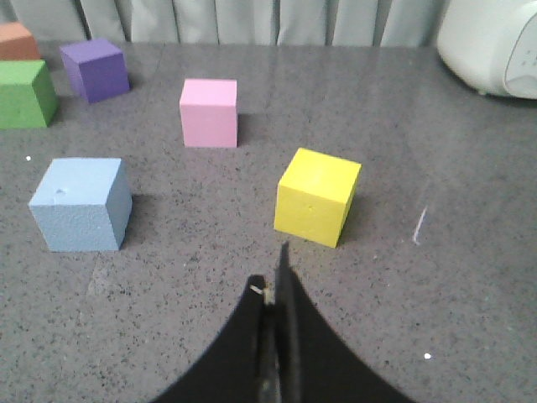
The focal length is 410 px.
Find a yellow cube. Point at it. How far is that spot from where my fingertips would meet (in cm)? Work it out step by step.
Where the fingertips would meet: pixel (276, 305), depth ≈ 11.7 cm
Yellow cube: pixel (317, 184), depth ≈ 36.1 cm
Ahead = object depth - fingertip depth = 36.1 - 11.7 = 24.4 cm
Right of the fingertips ≈ 4.2 cm
Down from the fingertips ≈ -3.9 cm
Straight-line distance = √(ahead² + right² + down²) = √(24.4² + 4.2² + (-3.9)²) = 25.1 cm
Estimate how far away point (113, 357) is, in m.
0.301
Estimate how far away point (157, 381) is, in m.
0.289
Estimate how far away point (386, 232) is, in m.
0.402
